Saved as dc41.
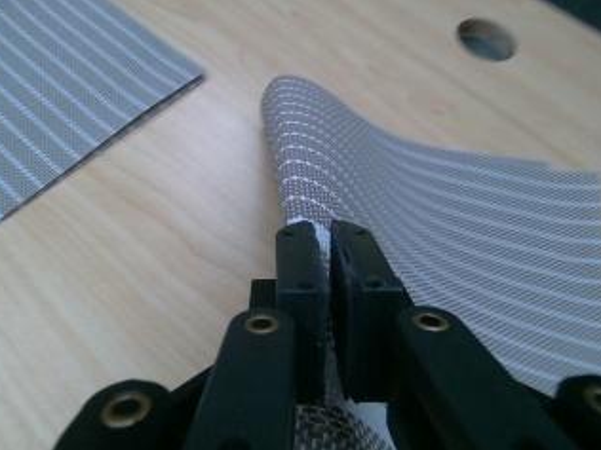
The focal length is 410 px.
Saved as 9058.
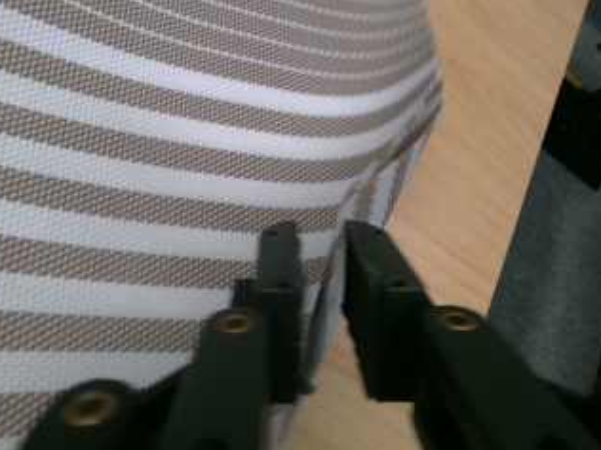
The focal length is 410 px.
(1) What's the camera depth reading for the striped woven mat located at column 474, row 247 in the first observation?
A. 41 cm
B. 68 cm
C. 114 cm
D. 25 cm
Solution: D
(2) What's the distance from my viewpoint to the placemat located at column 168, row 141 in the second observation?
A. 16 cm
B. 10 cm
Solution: A
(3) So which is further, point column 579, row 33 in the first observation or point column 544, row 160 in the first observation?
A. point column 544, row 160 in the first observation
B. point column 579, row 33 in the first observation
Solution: B
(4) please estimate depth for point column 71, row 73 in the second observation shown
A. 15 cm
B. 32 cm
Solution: A
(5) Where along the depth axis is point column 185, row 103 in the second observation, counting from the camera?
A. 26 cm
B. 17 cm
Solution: B
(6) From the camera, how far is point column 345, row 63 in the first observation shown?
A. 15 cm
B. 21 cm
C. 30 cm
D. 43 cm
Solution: C
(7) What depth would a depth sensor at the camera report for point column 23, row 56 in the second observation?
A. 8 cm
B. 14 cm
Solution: B
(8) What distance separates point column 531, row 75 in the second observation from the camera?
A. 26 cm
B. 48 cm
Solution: A
